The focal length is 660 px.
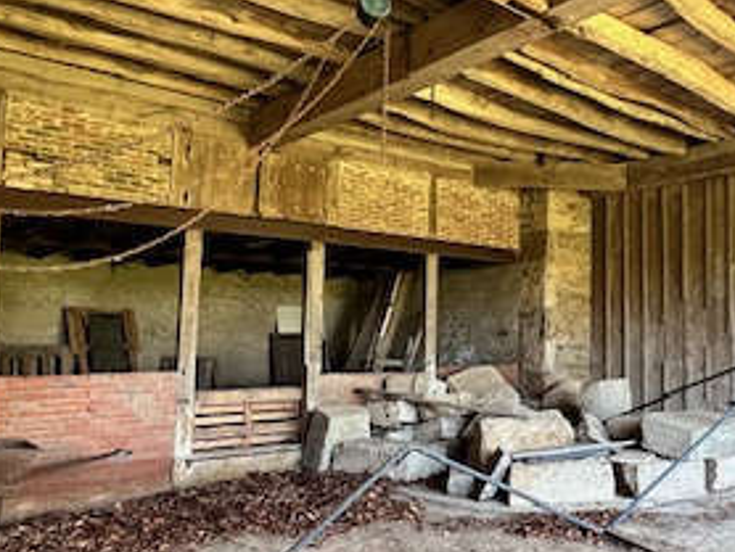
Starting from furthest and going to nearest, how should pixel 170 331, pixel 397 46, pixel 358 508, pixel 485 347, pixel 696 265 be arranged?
pixel 170 331 → pixel 485 347 → pixel 696 265 → pixel 358 508 → pixel 397 46

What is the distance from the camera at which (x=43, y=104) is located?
4889 millimetres

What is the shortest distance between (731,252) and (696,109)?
1.33m

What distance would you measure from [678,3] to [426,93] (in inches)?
76.1

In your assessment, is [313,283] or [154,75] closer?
[154,75]

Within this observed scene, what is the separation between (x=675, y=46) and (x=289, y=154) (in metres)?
3.08

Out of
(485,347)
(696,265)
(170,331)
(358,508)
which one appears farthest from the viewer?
(170,331)

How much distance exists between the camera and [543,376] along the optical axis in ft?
20.3

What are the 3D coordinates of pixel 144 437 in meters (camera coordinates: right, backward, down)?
(-1.50, -5.49, 1.19)

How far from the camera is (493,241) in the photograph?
21.0 ft

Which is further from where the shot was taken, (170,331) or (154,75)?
(170,331)

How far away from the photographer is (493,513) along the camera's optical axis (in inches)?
164

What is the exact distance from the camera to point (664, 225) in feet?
18.8

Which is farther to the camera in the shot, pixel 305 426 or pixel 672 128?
pixel 305 426

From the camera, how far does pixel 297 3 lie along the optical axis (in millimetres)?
3468

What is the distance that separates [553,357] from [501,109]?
261 cm

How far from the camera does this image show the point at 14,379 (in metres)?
5.20

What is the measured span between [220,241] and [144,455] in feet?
10.5

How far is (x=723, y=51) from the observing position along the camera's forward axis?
3.73 meters

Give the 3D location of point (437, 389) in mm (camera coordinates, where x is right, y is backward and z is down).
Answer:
(706, -6017, 1035)

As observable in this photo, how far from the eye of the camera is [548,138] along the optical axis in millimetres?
5498

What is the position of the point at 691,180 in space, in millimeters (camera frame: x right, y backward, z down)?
(2976, -5483, -889)

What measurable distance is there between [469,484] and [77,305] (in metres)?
6.02
